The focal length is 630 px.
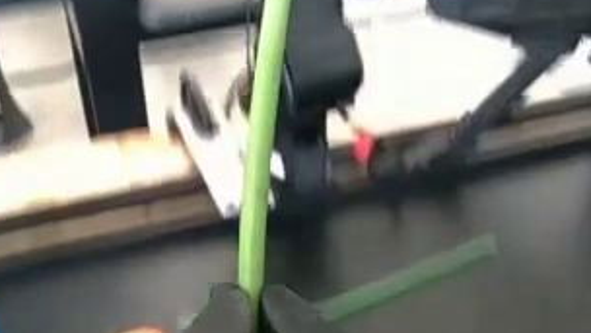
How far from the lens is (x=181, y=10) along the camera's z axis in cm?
80.7

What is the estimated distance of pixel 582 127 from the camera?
2.208 ft

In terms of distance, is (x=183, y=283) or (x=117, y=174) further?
(x=117, y=174)

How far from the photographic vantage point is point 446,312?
48.6cm

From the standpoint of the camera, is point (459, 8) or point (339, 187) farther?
point (339, 187)

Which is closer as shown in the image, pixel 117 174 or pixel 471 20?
pixel 471 20

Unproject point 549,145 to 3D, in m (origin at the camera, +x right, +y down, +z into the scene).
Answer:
(0.243, -0.019, 0.660)

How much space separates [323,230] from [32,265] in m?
0.25

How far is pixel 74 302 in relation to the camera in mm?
471

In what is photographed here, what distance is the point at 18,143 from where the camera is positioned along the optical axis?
211.6 cm

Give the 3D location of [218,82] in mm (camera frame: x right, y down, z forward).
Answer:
(-88, -93, 708)

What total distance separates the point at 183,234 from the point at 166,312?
88 mm

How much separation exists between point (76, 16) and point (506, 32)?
0.68m

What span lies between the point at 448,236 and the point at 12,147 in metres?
1.88

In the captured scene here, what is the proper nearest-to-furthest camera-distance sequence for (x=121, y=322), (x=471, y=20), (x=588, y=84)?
(x=471, y=20) < (x=121, y=322) < (x=588, y=84)

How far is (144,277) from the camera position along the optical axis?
0.50 m

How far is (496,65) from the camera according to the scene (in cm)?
80.5

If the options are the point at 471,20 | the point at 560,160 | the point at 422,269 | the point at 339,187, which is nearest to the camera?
the point at 471,20

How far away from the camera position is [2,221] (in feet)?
1.71

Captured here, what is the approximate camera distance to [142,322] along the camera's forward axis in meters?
0.46

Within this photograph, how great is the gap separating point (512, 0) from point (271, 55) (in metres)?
0.12

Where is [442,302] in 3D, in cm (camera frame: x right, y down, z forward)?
(10.8, 10.4, 49.3)

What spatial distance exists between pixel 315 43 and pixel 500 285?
0.772 feet
